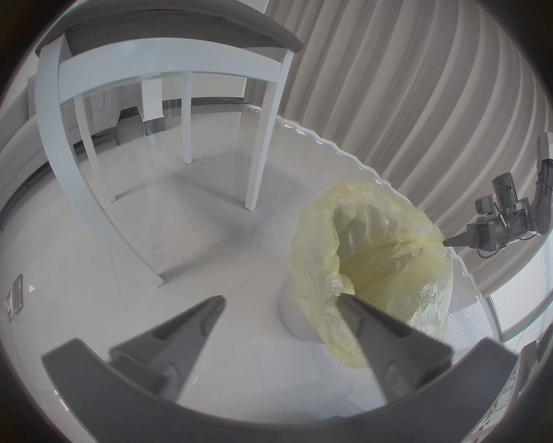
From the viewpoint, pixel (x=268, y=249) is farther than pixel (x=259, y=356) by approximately 17.0 centimetres.
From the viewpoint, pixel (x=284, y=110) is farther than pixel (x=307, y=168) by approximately 54.2 centimetres.
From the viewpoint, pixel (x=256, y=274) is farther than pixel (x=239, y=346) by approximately 11.3 centimetres.
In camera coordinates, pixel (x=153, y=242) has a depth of 32.3 centimetres.
